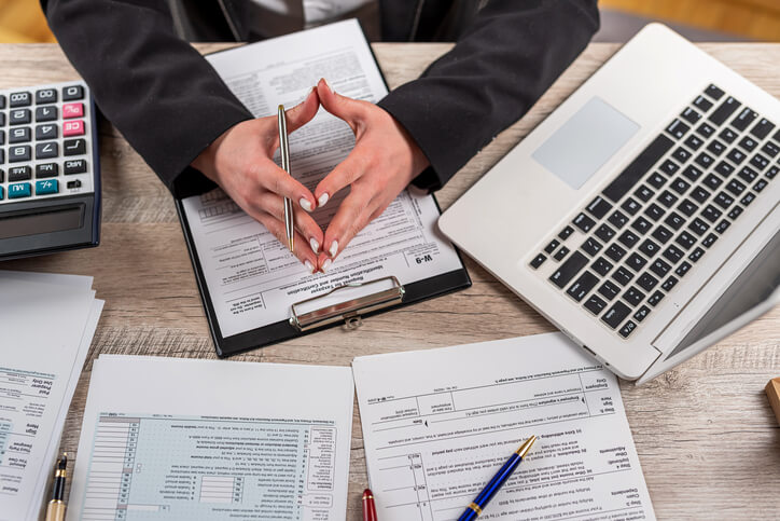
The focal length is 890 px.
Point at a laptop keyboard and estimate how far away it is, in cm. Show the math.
Pixel: (664, 210)
Edges: (575, 301), (758, 115)
Span in the image = √((758 − 575)² + (301 − 115)²) = 261 px
Real span ≈ 23.3 cm
Depth = focal length × real span ÷ span in the image = 890 × 23.3 ÷ 261 = 79.5 cm
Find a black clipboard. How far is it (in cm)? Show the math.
Pixel: (323, 312)
Edges: (207, 312), (469, 279)
Span in the image = √((469 − 207)² + (312 − 279)²) = 264 px
Real span ≈ 23.0 cm
Depth = focal length × real span ÷ span in the image = 890 × 23.0 ÷ 264 = 77.5 cm
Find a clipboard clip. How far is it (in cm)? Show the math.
Pixel: (347, 306)
Edges: (290, 320), (403, 287)
Span in the image = √((403 − 290)² + (320 − 287)²) = 118 px
Real span ≈ 10.3 cm
Depth = focal length × real span ÷ span in the image = 890 × 10.3 ÷ 118 = 77.7 cm
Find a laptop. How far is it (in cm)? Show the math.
Pixel: (639, 208)
Edges: (545, 315), (768, 63)
Span in the image = √((768 − 545)² + (315 − 63)²) = 337 px
Real span ≈ 30.2 cm
Depth = focal length × real span ÷ span in the image = 890 × 30.2 ÷ 337 = 79.8 cm
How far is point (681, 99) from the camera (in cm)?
84.4
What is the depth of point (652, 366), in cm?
75.1
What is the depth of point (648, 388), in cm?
77.0
